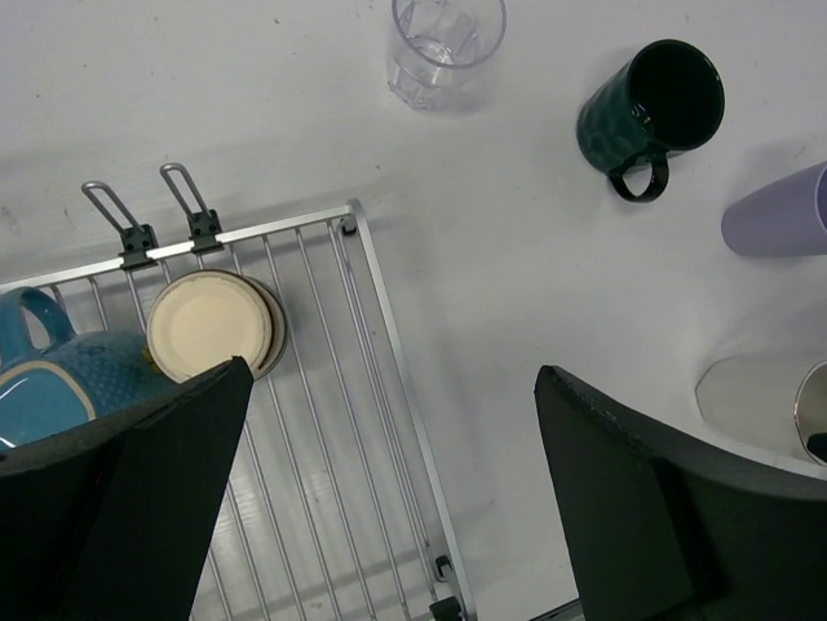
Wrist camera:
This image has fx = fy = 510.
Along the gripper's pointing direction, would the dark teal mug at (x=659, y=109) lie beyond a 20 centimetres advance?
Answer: yes
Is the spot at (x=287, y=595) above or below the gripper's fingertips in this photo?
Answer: In the photo, the spot at (x=287, y=595) is below the gripper's fingertips.
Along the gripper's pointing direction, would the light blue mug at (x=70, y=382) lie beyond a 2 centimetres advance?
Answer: yes
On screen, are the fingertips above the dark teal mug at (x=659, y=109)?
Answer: No.
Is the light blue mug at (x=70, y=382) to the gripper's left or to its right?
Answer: Left.
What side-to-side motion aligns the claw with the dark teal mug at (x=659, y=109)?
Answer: Close to 22.4 centimetres right.
